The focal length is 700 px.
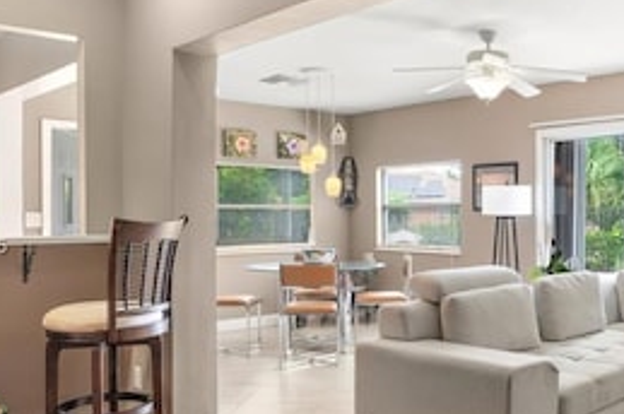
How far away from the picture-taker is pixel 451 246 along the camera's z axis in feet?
25.4

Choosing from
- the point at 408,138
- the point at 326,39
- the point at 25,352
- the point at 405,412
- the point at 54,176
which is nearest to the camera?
the point at 405,412

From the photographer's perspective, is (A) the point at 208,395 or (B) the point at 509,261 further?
(B) the point at 509,261

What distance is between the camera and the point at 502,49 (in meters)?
5.26

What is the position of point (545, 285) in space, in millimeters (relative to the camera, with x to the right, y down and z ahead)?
(1445, 481, 4089)

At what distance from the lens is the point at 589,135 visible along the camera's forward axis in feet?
20.7

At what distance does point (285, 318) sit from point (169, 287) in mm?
2902

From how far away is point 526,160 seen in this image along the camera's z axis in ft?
22.3

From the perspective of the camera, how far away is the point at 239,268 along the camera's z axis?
8162 millimetres

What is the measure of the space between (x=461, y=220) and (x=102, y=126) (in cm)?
447

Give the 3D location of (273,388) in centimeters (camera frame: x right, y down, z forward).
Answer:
(-23, 131, 511)

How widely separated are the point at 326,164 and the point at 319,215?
645mm

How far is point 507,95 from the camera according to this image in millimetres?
6951

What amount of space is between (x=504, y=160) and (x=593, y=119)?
3.78ft

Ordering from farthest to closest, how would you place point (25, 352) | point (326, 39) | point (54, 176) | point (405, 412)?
point (54, 176)
point (326, 39)
point (25, 352)
point (405, 412)

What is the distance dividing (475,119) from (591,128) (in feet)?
4.72

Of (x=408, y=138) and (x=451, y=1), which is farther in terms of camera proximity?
(x=408, y=138)

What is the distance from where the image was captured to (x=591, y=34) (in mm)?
4746

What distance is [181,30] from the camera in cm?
362

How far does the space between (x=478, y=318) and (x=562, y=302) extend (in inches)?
35.1

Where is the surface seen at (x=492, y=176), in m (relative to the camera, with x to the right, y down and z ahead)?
(1.92, -0.32, 7.14)

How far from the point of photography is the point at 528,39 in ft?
16.4
